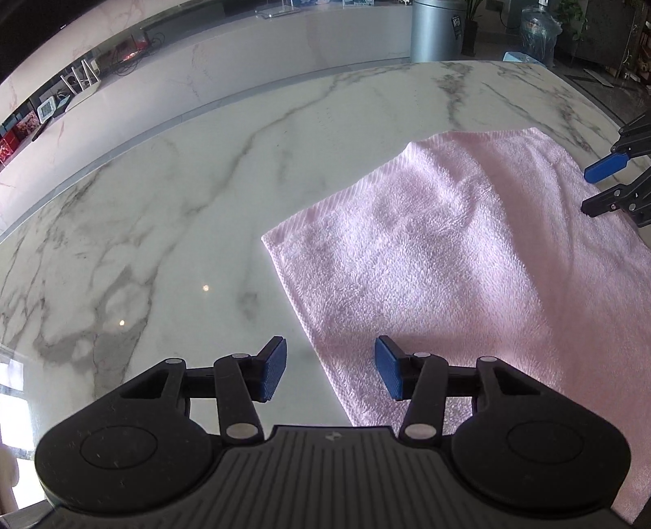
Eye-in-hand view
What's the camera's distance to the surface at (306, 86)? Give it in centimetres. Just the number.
33
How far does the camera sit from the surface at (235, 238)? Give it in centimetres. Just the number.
22
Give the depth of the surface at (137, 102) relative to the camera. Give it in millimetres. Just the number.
946
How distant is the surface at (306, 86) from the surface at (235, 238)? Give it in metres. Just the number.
0.24
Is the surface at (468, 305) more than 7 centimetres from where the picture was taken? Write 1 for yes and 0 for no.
1
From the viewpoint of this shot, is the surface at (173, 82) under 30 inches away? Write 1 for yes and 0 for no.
0
